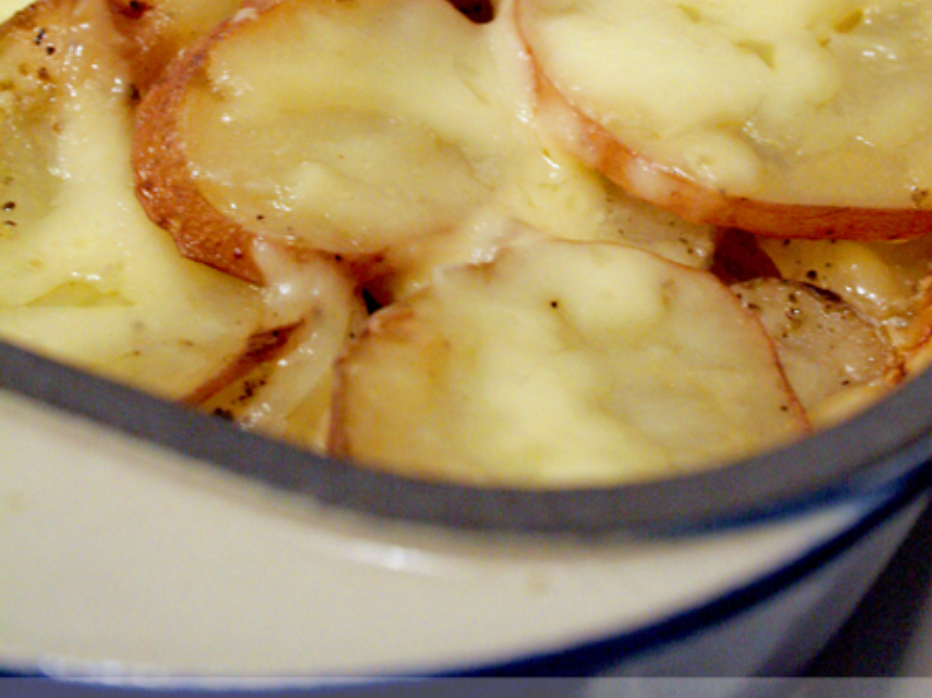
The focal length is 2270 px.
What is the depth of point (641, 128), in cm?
23.9
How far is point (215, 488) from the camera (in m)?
0.195
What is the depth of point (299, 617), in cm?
19.5
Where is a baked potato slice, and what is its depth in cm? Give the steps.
Pixel: (370, 142)
Edges: (144, 101), (712, 238)
Size in pixels = √((712 - 144)² + (238 - 101)²) = 584 px
Actual size ≈ 6.2 cm
Depth = focal length · actual size / size in pixels = 2270 · 6.2 / 584 = 24.1 cm
